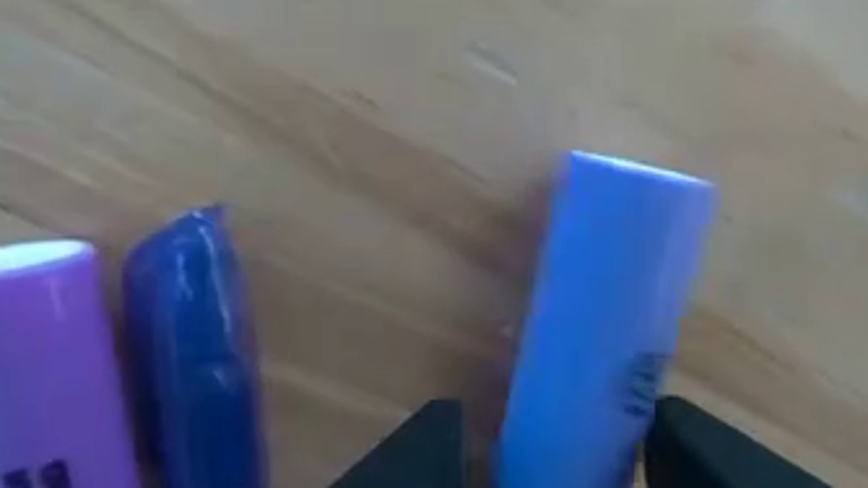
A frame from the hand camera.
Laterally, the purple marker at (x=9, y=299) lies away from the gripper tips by 6.0 centimeters left.
